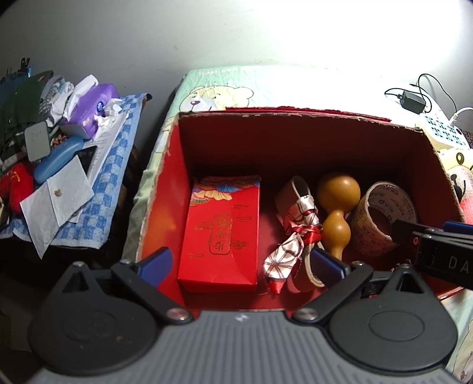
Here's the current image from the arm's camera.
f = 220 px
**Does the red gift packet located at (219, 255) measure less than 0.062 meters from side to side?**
no

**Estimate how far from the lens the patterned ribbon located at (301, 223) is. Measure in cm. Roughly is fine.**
24

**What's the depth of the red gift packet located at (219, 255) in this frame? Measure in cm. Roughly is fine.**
22

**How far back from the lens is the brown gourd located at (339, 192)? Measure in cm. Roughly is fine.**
25

